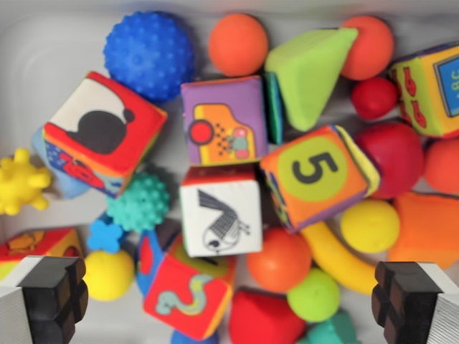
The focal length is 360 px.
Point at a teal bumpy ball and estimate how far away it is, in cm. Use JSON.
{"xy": [140, 208], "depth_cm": 38.5}
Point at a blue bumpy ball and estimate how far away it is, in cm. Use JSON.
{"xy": [148, 51], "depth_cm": 32.6}
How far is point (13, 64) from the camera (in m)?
0.407
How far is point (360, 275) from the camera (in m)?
0.429
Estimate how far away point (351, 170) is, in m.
0.346
